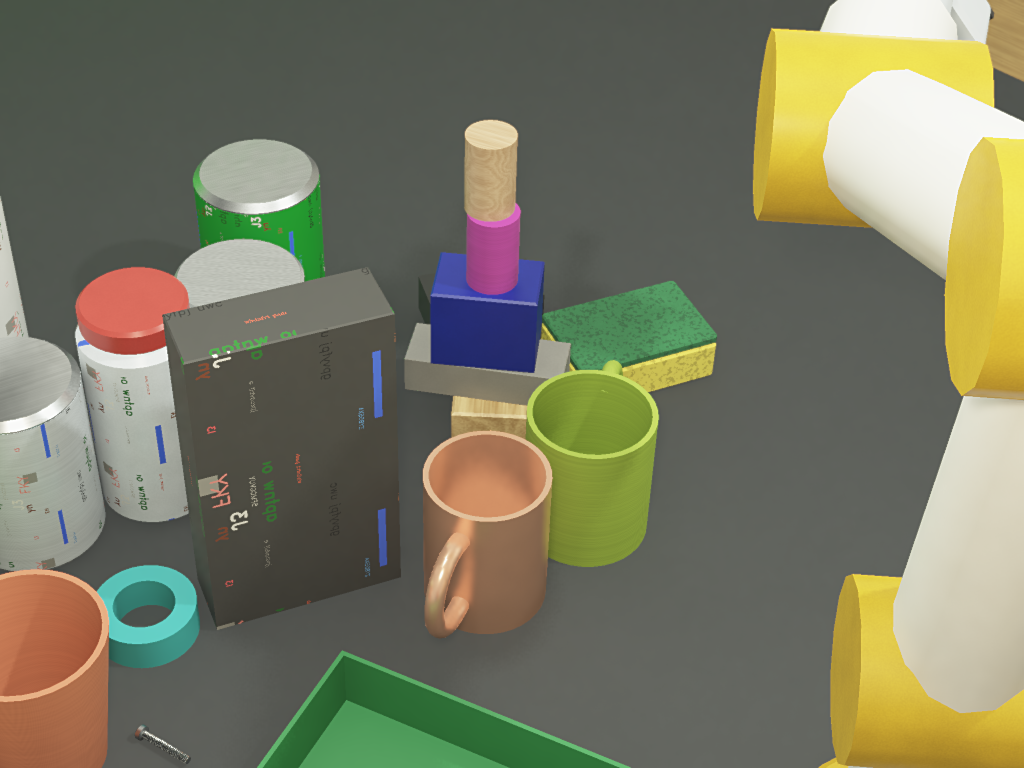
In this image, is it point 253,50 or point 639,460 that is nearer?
point 639,460

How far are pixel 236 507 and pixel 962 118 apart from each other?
0.419 meters

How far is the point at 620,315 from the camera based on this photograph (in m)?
1.082

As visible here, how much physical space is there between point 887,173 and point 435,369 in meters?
0.430

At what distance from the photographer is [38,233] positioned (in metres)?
1.182

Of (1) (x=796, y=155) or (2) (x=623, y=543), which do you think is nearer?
(1) (x=796, y=155)

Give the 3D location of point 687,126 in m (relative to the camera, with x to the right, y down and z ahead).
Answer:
(0.128, -0.187, 1.298)

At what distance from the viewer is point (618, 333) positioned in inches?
42.09

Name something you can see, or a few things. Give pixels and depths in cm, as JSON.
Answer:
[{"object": "cylinder", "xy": [493, 254], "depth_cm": 96.8}]

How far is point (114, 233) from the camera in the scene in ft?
3.884

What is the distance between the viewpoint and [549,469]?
0.906 metres

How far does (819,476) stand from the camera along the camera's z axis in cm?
102.8

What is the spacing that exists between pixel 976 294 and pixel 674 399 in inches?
21.42

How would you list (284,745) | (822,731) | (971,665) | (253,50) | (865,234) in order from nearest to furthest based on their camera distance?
1. (971,665)
2. (284,745)
3. (822,731)
4. (865,234)
5. (253,50)

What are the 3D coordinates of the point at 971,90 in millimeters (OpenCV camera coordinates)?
(180, -115, 698)

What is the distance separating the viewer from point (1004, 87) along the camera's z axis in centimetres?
134.9

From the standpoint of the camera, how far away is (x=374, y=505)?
36.09 inches

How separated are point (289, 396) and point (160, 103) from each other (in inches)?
20.68
